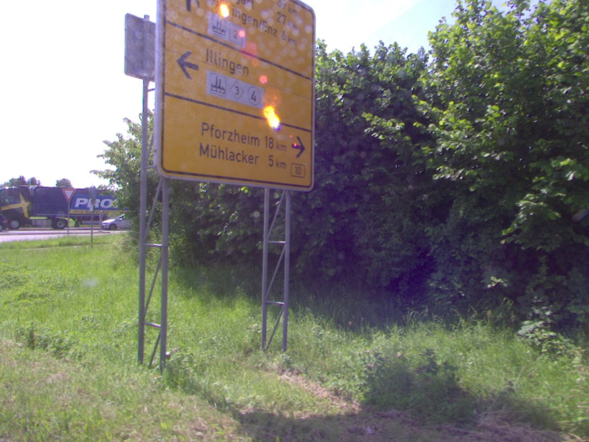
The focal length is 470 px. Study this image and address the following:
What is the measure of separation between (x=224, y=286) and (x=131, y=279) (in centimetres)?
256

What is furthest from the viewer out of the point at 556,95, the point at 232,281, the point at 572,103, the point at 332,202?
the point at 232,281

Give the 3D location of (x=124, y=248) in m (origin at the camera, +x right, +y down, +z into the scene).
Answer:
(-4.95, 0.78, 14.05)

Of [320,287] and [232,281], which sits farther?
[232,281]

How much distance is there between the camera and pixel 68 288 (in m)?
10.8

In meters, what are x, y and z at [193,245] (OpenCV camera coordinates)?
(-2.66, 0.63, 12.65)

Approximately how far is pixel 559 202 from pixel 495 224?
1.14 m

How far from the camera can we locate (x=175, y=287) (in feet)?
33.8

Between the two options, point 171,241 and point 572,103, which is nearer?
point 572,103

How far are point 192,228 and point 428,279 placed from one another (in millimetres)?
6268

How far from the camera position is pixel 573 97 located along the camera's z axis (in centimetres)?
589

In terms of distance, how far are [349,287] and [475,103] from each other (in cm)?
387

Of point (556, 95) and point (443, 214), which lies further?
point (443, 214)

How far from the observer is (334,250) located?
8925 mm

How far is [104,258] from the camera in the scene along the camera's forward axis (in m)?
15.5

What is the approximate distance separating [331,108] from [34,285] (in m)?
7.46

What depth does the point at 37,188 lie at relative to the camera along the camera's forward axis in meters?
46.3

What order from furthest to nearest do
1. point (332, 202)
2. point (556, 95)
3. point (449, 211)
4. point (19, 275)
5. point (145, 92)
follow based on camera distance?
point (19, 275)
point (332, 202)
point (449, 211)
point (556, 95)
point (145, 92)

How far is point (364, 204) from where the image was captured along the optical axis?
9252 millimetres

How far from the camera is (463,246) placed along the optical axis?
23.9ft

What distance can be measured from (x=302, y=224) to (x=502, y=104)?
12.6 feet

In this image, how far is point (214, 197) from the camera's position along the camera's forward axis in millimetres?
10199

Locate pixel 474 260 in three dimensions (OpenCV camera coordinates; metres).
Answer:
(3.07, 0.65, 7.78)
